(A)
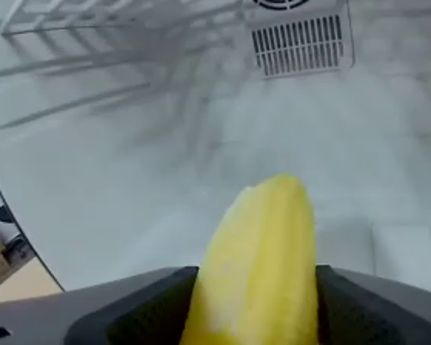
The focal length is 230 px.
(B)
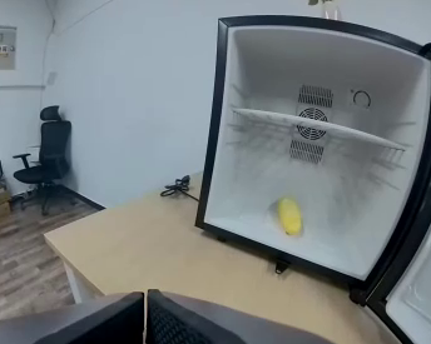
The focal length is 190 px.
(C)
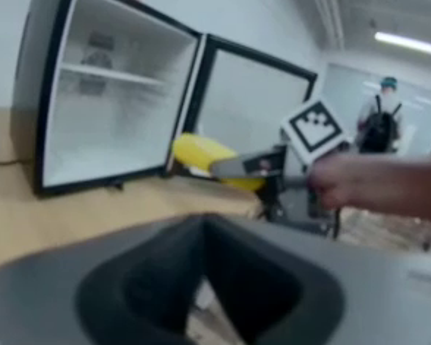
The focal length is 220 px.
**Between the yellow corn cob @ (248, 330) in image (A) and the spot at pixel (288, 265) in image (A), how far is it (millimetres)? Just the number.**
29

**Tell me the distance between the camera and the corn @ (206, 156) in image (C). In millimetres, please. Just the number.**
335

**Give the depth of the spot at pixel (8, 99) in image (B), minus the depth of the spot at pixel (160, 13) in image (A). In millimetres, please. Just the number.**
1031

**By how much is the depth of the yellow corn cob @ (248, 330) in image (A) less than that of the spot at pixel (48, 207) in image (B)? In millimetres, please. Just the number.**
1482

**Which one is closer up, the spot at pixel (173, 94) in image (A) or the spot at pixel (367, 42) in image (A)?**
spot at pixel (367, 42) in image (A)

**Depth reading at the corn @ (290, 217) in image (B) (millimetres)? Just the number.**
452

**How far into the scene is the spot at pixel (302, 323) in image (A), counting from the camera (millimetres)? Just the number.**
75

